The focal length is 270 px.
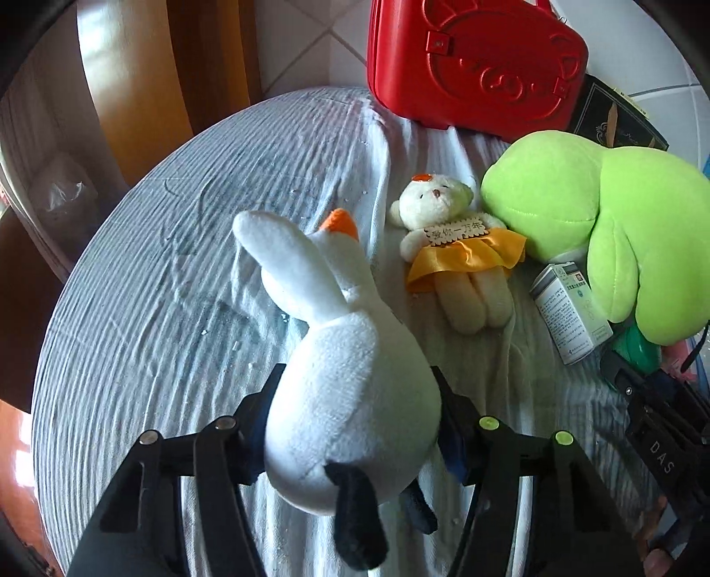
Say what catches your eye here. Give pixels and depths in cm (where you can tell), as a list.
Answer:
- wrinkled blue-grey cloth (147,284): 15.7 cm
- red plastic case (475,62)
- white plush goose (351,400): 7.0 cm
- orange skirt (453,249): 14.5 cm
- white medicine box (568,311): 13.1 cm
- lime-green plush frog (599,222)

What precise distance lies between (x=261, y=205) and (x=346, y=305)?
15.3cm

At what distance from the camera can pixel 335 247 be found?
0.376ft

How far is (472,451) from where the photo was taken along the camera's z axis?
0.067m

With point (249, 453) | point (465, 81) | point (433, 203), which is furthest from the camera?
point (465, 81)

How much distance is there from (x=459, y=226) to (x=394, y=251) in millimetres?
44

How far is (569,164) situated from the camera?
0.362 ft

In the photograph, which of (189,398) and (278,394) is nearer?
(278,394)

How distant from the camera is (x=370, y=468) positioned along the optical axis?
6.6 centimetres

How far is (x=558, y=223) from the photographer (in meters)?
0.126

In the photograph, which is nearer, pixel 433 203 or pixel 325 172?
pixel 433 203

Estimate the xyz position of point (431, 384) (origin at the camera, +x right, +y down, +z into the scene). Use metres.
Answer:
(0.026, 0.028, 0.086)

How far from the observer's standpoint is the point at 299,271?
0.079 metres

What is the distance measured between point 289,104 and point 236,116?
0.085m

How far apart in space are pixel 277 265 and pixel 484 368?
11.8 centimetres

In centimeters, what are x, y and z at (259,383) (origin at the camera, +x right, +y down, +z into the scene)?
(-4.8, 4.2, 12.8)

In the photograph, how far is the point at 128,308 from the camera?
0.479 feet

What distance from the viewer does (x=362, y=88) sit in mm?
402
